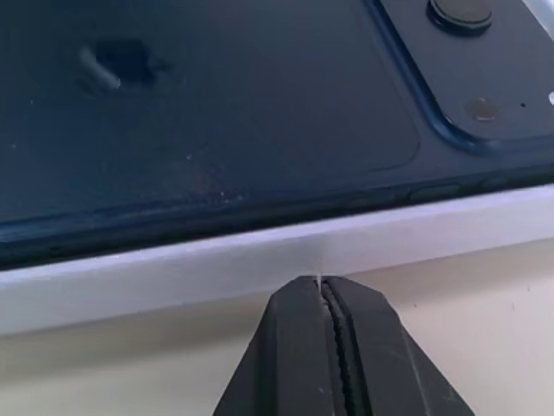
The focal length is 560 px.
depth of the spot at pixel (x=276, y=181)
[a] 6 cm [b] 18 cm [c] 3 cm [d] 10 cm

d

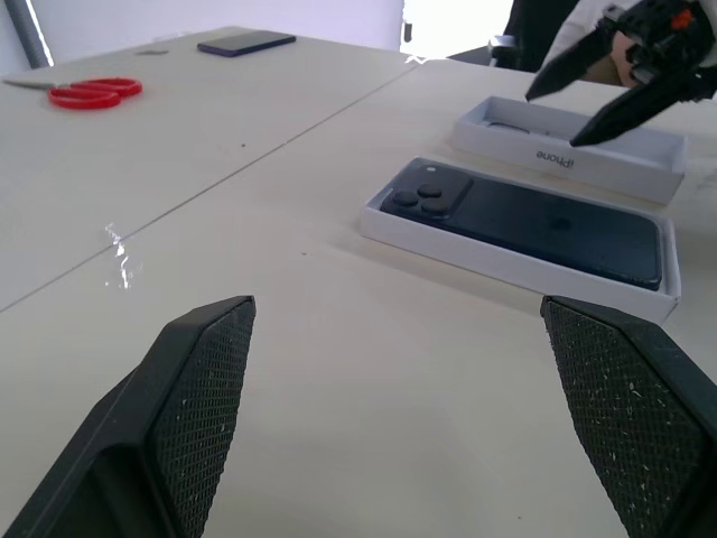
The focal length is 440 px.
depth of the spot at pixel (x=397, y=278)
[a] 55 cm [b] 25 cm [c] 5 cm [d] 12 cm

b

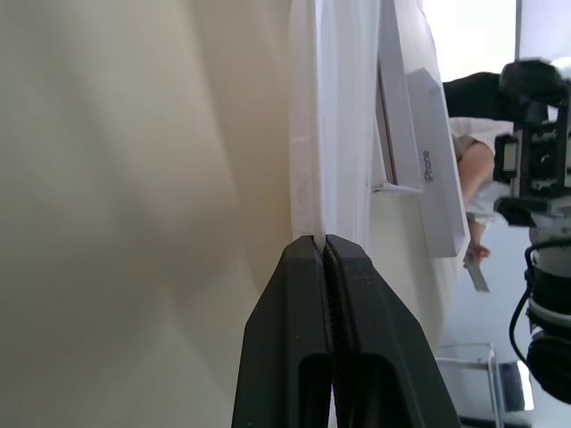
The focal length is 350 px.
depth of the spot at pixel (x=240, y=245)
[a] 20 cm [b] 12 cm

b

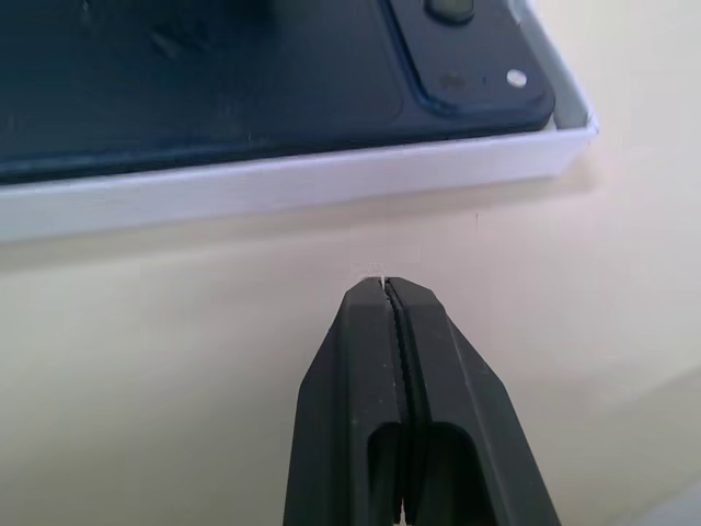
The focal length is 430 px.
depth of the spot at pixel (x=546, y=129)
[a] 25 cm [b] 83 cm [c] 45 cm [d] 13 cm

d

